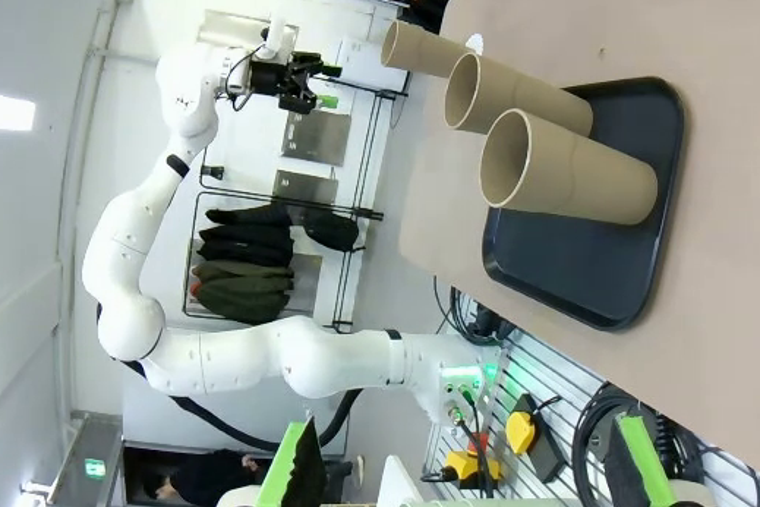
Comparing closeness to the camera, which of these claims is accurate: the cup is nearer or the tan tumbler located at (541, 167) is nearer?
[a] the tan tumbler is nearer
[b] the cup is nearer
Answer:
[a] the tan tumbler is nearer
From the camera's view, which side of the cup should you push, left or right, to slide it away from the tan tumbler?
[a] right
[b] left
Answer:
[a] right
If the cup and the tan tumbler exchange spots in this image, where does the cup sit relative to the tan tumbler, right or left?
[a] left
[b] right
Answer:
[b] right
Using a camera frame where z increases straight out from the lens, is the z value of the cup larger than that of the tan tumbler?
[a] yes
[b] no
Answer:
[a] yes
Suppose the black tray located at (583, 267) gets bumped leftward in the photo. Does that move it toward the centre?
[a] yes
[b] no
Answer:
[a] yes
